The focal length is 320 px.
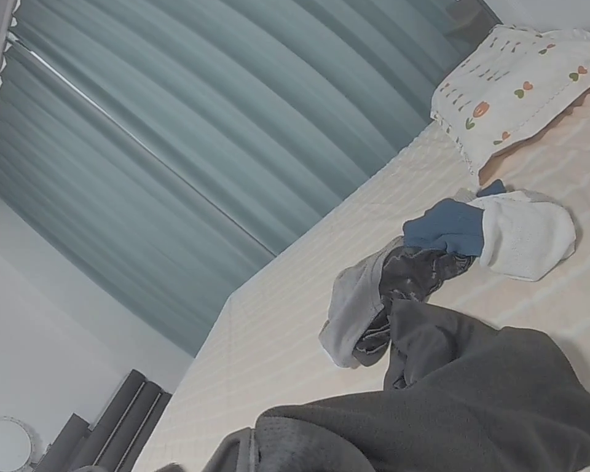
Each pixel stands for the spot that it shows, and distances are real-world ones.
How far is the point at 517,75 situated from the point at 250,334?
115.6 cm

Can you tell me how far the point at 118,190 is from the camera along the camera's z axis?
2.078 metres

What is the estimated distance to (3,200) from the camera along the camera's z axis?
95.70 inches

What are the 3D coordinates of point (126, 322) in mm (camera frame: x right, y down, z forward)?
(-1617, 827, 2726)

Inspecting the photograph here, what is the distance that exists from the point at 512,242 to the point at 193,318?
263.8 centimetres

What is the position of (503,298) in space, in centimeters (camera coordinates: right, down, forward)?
(31.7, 8.8, 43.4)

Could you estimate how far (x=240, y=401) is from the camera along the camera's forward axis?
835mm

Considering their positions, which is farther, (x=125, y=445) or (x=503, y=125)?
(x=125, y=445)

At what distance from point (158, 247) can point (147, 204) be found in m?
0.378

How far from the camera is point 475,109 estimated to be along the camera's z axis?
70.5 cm

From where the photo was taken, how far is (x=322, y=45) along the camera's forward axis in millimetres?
1420

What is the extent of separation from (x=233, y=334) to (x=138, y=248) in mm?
1436

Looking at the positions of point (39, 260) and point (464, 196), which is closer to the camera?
point (464, 196)

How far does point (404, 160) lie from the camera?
3.862ft

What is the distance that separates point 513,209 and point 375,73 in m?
1.266

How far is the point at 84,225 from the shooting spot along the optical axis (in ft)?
7.692

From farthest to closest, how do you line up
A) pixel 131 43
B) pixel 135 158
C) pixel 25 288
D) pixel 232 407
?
pixel 25 288 > pixel 135 158 > pixel 131 43 > pixel 232 407

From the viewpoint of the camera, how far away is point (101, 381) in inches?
96.35

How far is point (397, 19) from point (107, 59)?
160.3cm

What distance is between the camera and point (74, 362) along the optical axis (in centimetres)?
237.5

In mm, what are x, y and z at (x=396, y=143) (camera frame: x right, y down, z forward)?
(523, -473, 1591)

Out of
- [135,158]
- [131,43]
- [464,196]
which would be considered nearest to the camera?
[464,196]

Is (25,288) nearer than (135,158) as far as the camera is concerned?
No
